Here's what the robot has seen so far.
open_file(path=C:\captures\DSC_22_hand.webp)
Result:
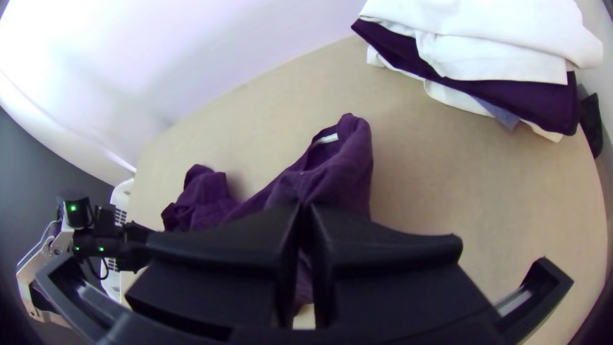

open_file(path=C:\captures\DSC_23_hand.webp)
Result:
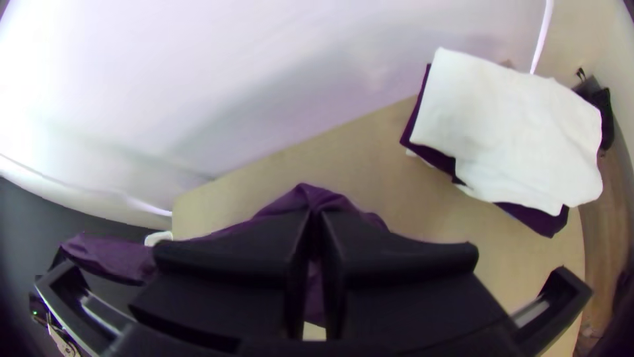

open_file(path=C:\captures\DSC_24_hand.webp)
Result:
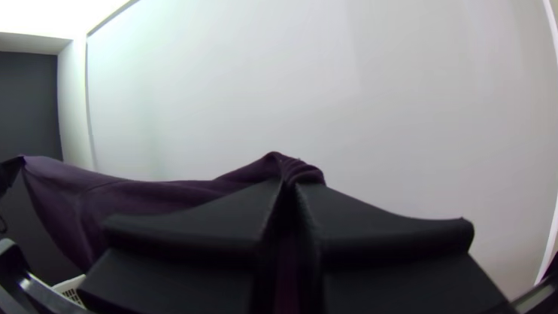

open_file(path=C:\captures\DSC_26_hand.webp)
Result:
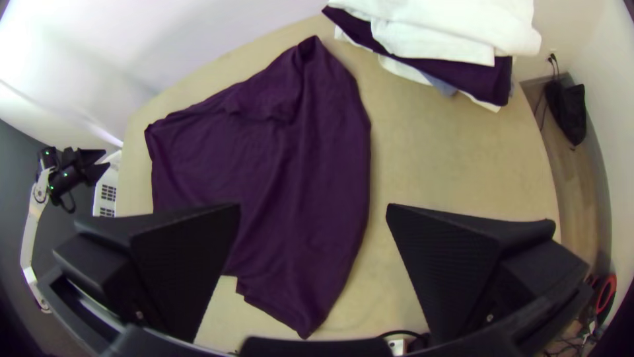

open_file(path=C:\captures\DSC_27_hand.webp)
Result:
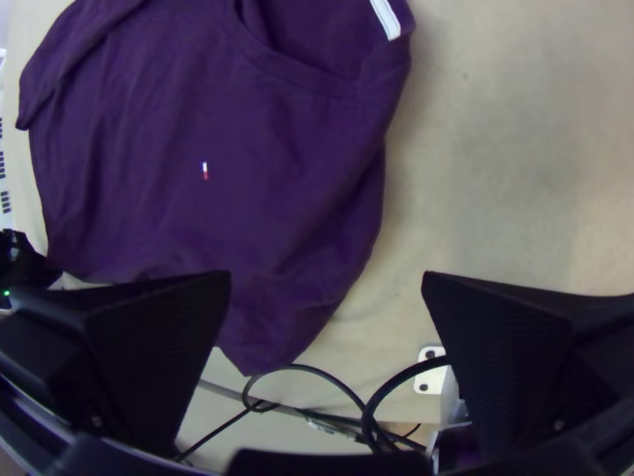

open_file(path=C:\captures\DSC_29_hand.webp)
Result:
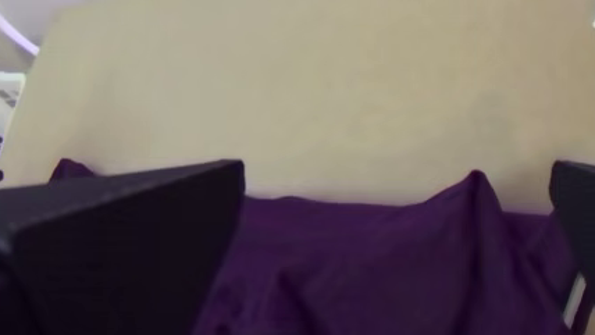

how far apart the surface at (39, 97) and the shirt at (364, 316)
66.6 centimetres
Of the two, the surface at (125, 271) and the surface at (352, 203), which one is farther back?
the surface at (352, 203)
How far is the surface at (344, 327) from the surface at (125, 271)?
29.8 centimetres
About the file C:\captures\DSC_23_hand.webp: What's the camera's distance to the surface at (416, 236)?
35.5 centimetres
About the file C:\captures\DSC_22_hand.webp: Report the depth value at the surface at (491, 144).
19.9 centimetres
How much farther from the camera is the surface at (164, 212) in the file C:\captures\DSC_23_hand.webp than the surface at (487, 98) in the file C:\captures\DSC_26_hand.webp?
85.4 centimetres
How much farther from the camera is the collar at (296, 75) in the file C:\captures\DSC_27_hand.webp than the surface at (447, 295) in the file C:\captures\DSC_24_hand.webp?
12.9 centimetres
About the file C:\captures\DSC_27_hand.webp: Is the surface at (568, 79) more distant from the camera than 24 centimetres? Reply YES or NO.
NO
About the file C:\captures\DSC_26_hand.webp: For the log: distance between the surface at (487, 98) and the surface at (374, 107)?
18.1 centimetres
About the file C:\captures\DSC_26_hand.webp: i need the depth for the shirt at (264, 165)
39.1 centimetres
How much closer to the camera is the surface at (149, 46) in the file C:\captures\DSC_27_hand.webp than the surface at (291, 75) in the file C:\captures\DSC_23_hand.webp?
27.8 centimetres
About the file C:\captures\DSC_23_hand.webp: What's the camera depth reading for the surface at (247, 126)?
59.5 centimetres
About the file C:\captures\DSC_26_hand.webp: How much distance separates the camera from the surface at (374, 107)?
35.5 centimetres
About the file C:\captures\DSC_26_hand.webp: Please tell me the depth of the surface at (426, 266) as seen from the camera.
7.0 centimetres
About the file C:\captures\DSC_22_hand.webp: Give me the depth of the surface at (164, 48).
47.2 centimetres
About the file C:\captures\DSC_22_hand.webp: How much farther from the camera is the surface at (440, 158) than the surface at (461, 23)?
6.7 centimetres
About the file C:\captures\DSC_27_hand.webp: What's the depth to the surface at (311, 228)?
18.5 centimetres
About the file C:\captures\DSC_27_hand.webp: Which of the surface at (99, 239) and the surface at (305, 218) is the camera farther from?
the surface at (99, 239)
